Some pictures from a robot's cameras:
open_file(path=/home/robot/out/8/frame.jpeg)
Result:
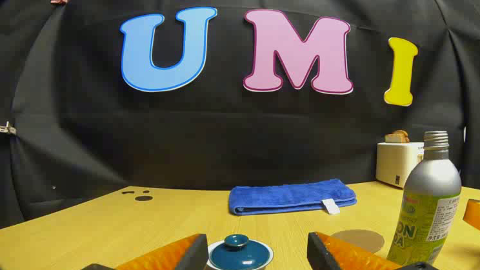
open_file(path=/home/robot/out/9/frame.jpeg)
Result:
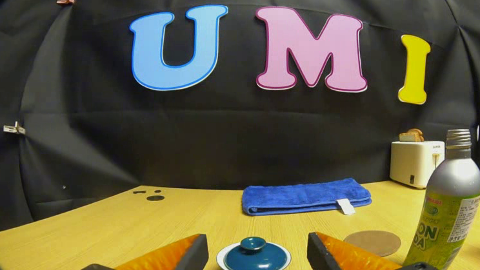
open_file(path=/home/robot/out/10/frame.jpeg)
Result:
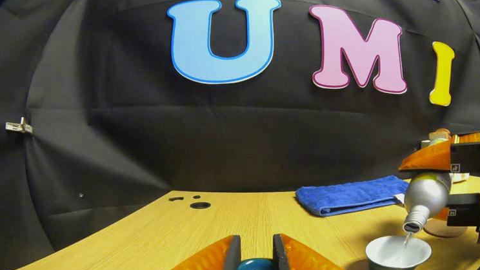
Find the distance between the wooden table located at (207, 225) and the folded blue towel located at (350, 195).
35.8 centimetres.
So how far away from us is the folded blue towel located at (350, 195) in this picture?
44.9 centimetres.
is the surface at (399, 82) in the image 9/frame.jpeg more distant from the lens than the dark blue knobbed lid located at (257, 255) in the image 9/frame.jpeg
Yes.
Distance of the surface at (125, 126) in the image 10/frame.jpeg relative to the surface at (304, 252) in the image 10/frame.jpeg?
62.0 centimetres.
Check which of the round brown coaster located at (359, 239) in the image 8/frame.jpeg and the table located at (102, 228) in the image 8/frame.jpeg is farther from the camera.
The table.
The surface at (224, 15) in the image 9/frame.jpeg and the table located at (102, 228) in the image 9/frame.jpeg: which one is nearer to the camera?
The table located at (102, 228) in the image 9/frame.jpeg.
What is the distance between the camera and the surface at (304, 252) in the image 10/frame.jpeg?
10.1 centimetres.
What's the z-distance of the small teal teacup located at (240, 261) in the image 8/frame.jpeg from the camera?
17.0 centimetres.
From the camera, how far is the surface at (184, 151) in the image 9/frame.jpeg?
64.3 centimetres.
